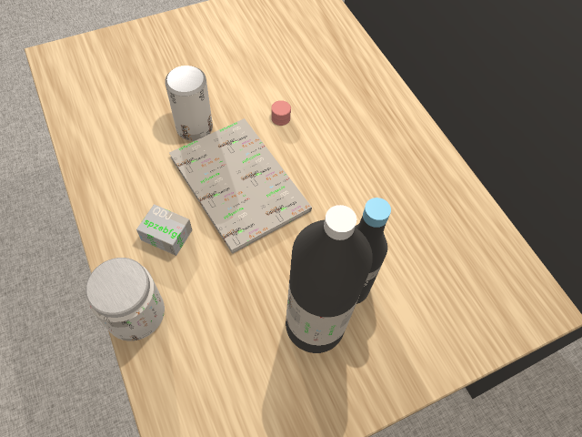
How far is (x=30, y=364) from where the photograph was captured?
4.687 feet

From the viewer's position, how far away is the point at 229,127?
92.3 cm

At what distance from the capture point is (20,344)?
1455mm

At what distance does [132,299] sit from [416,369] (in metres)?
0.405

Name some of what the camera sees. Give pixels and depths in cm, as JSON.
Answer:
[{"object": "book", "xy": [239, 185], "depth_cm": 86.1}, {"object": "jar", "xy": [125, 299], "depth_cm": 65.5}, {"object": "bottle", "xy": [326, 279], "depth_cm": 53.0}, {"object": "cylinder", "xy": [280, 113], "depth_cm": 92.2}]

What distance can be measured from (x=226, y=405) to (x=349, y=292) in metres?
0.275

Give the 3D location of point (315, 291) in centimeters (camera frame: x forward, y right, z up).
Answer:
(54.8, 2.6, -7.8)

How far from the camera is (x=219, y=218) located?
82.8 cm

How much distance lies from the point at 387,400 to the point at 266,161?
0.428 meters

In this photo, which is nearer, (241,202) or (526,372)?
(241,202)

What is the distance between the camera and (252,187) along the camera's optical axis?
861 millimetres

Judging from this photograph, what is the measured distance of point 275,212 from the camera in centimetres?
83.8

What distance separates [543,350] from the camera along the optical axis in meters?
1.049

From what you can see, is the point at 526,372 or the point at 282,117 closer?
the point at 282,117

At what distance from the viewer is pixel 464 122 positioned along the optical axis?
102.4 cm

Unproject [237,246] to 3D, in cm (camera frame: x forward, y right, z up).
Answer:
(80.5, -8.3, -4.3)

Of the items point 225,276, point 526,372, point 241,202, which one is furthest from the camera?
point 526,372

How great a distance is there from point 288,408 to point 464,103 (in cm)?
66.2
